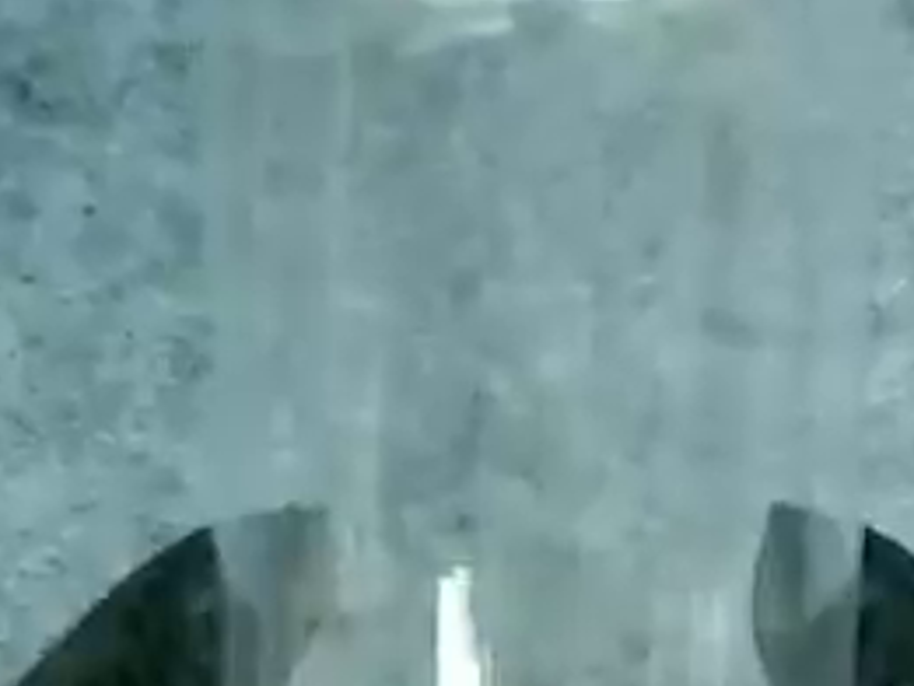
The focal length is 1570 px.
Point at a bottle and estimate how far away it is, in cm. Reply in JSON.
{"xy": [537, 85], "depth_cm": 13.1}
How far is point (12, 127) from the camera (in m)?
0.140
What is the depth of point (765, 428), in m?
0.140
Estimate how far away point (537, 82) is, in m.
0.130
